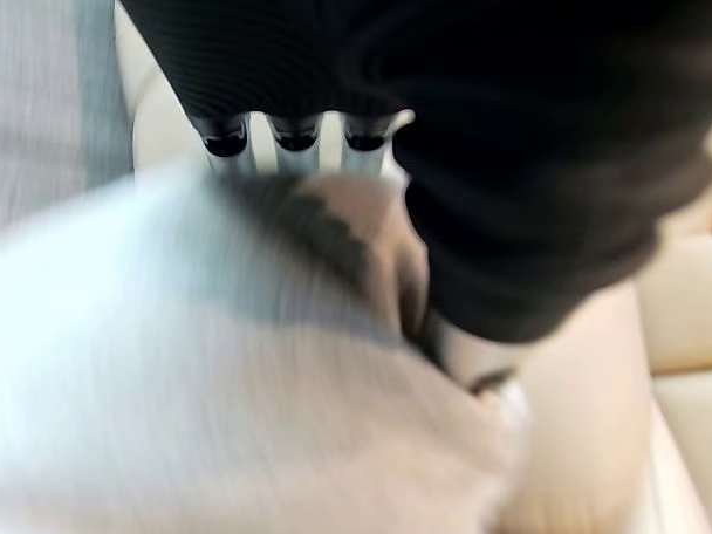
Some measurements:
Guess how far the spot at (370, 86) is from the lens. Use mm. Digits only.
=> 66
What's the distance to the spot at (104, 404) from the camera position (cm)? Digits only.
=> 8
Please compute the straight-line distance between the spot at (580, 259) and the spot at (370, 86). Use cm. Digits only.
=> 5
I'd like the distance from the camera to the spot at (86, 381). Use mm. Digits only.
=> 84
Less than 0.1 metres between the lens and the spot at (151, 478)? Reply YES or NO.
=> YES
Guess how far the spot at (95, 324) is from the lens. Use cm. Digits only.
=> 9
